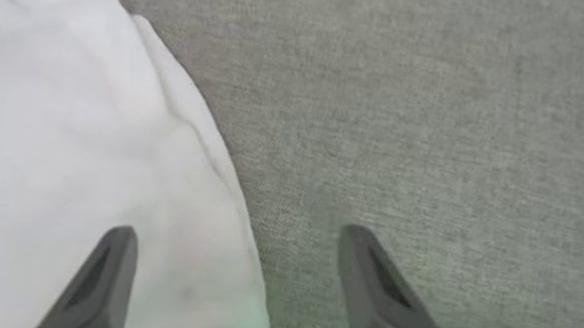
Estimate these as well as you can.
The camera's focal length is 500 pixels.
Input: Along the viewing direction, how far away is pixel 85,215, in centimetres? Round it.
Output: It's 13 centimetres away.
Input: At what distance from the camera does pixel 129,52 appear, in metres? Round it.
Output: Somewhere near 0.14 metres.
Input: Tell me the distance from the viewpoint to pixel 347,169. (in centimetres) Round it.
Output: Somewhere near 16 centimetres.
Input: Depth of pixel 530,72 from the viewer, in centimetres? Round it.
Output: It's roughly 17 centimetres from the lens.
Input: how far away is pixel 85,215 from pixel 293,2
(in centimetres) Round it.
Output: Approximately 10 centimetres.
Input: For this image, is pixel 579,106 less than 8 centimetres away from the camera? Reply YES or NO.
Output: NO
